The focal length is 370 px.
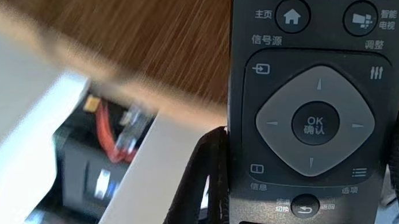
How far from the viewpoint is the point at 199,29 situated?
20.1cm

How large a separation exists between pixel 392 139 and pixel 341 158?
0.054ft

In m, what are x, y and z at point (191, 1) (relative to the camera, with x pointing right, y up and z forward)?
(-0.004, 0.060, 0.206)

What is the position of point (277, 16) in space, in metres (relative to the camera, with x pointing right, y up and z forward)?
(0.020, 0.025, 0.094)

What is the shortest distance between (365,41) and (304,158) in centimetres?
3.6

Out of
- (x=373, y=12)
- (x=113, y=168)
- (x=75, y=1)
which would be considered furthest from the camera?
(x=113, y=168)

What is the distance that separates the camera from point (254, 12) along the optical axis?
0.095 meters

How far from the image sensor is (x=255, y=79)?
9.9cm

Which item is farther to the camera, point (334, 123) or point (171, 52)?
point (171, 52)

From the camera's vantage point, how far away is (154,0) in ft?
0.653

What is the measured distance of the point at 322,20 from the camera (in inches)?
3.66

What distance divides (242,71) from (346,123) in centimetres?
3.2

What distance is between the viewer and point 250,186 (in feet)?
0.357

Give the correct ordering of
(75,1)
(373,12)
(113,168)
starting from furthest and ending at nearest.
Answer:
(113,168), (75,1), (373,12)

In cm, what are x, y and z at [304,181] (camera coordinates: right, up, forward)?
(3.1, -2.1, 10.5)

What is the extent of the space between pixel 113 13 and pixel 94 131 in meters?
0.228

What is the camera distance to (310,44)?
9.5 cm

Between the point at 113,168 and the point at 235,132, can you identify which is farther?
the point at 113,168

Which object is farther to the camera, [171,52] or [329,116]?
[171,52]

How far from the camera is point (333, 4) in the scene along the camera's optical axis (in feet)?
0.300

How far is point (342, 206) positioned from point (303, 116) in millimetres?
32

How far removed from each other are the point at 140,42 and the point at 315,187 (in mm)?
118

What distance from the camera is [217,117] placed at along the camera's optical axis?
0.184 m
